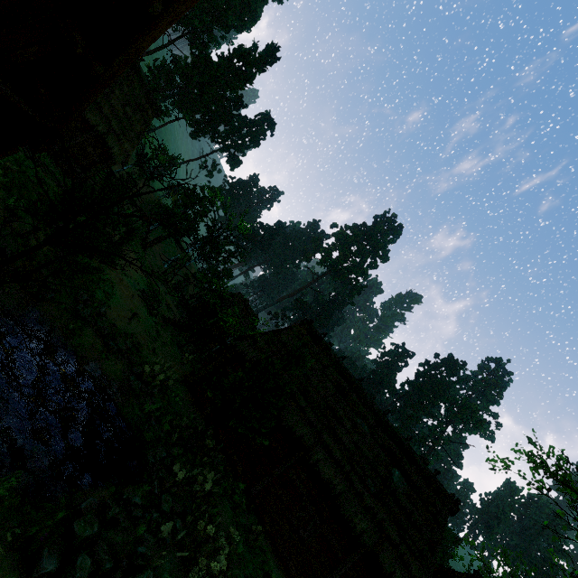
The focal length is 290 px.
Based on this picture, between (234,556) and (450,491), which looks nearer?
(234,556)

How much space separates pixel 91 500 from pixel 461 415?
76.3 m

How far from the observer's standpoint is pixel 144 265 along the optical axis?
23.7 meters

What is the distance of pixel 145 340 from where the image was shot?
1402 centimetres

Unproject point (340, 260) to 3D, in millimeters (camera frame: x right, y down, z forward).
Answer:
(11841, -6601, 67062)

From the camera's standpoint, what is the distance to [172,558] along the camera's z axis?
7516mm

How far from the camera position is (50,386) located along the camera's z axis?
27.0 feet

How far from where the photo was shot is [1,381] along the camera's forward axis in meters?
6.87

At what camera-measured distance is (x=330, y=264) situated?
7338 cm

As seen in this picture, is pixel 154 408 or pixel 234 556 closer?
pixel 234 556

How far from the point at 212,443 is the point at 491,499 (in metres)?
96.7

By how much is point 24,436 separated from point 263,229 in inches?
2652

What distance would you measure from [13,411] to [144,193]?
6.11 meters

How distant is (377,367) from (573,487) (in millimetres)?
63686

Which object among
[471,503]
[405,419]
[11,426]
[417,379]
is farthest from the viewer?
[471,503]

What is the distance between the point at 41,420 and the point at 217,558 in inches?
229

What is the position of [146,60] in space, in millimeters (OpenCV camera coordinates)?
(-38452, -61646, 78125)

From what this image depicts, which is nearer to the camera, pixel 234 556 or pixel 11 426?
pixel 11 426

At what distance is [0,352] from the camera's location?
7.23 m

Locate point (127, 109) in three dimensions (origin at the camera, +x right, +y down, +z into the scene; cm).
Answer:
(-1078, -1199, 1933)

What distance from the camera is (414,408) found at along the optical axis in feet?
209

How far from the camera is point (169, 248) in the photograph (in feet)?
174

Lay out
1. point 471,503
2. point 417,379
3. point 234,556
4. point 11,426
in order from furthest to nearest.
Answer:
point 471,503 → point 417,379 → point 234,556 → point 11,426
